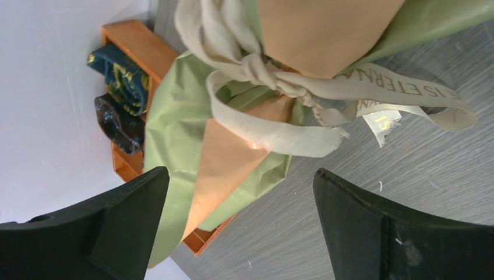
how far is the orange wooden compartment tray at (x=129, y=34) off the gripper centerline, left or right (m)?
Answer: left 0.131
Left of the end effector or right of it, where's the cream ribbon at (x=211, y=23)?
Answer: left
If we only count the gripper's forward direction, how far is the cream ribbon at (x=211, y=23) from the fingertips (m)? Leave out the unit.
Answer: 0.046
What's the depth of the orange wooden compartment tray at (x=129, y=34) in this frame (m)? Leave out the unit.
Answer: 0.294
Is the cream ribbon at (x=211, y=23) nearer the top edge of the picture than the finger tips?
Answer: yes
